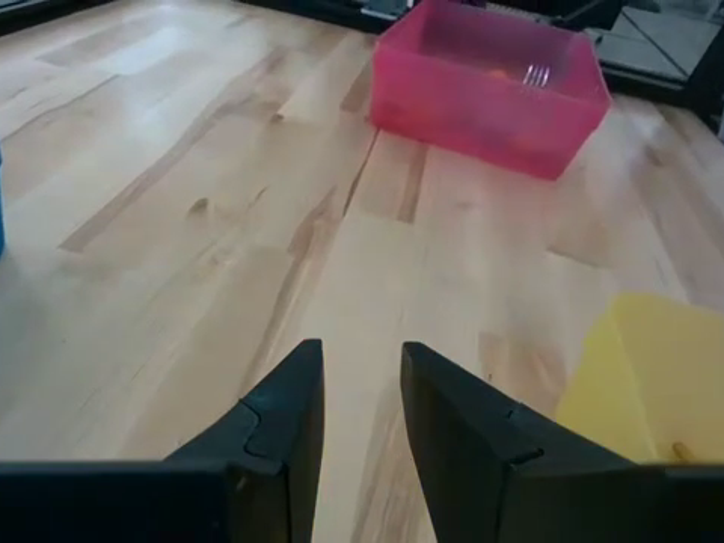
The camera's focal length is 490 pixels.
farther one between the surface at column 61, row 156 and the surface at column 35, row 228: surface at column 61, row 156
depth reading for the surface at column 429, row 100 (cm): 39.7
depth order the surface at column 492, row 306 vs the surface at column 299, row 154 - farther: surface at column 299, row 154
the surface at column 450, row 107 → the surface at column 299, row 154 length (cm): 12.9
further back: the surface at column 450, row 107 or the surface at column 643, row 323: surface at column 450, row 107
